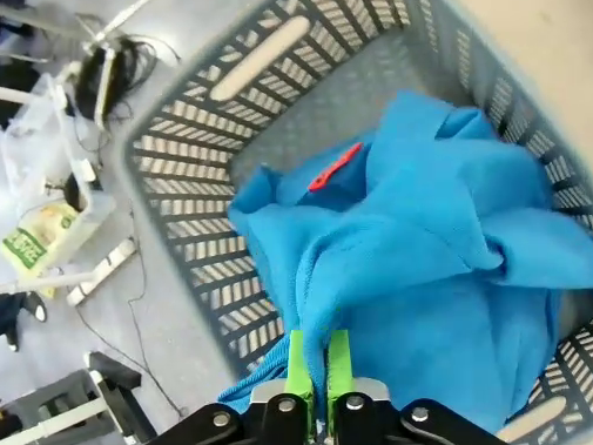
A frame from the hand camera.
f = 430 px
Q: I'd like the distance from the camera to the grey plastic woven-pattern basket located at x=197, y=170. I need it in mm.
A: Maybe 331 mm.
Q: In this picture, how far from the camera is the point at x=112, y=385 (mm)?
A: Close to 1647 mm.
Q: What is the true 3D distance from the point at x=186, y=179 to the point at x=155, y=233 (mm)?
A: Somewhere around 72 mm.
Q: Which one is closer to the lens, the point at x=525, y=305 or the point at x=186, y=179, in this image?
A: Going with the point at x=525, y=305.
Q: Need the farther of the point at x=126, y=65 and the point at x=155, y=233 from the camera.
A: The point at x=126, y=65.
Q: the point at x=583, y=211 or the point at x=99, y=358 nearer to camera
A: The point at x=583, y=211 is closest.
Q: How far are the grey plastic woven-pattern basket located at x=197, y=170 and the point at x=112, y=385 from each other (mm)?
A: Roughly 1679 mm.
